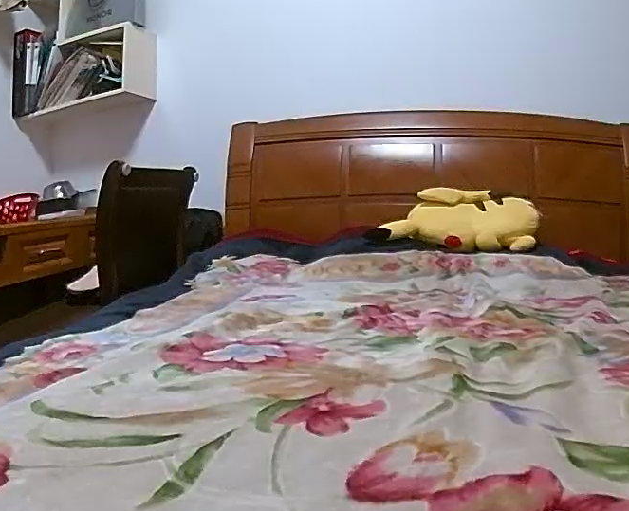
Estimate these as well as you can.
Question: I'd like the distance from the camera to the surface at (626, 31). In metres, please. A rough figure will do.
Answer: 1.81 metres

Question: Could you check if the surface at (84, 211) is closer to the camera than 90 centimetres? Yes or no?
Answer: no

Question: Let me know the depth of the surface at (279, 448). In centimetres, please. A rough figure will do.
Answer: 44 centimetres

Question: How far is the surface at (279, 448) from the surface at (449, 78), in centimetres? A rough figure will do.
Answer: 178 centimetres

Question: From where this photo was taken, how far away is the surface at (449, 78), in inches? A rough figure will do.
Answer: 77 inches

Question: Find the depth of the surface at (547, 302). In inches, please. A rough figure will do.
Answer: 42 inches

